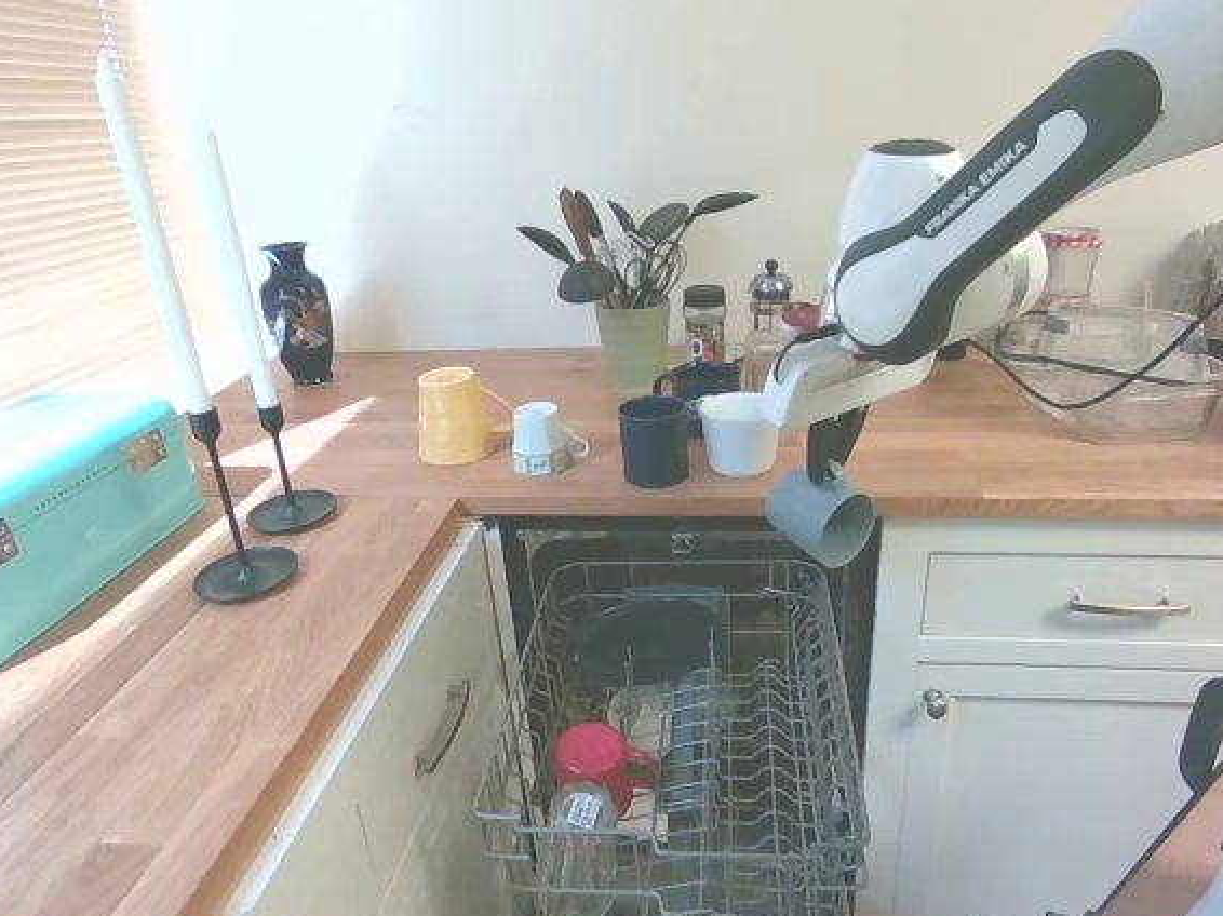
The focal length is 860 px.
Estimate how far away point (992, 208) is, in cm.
54.9
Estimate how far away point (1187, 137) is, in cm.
49.4
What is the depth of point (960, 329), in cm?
63.2
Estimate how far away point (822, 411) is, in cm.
81.1
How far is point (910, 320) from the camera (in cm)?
60.9
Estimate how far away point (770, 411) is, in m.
0.80
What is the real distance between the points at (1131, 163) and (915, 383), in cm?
37.8
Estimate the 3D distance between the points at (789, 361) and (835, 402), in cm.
7.9
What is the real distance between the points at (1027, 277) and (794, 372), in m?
0.20
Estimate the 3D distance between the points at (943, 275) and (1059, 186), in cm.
8.9
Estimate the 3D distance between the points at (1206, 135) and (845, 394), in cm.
36.6
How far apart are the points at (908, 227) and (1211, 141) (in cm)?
17.4
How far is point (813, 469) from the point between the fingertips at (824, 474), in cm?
1.7
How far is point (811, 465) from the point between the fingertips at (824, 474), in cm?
2.1
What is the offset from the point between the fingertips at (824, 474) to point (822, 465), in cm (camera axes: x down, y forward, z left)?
-1.0, -2.7, 0.9
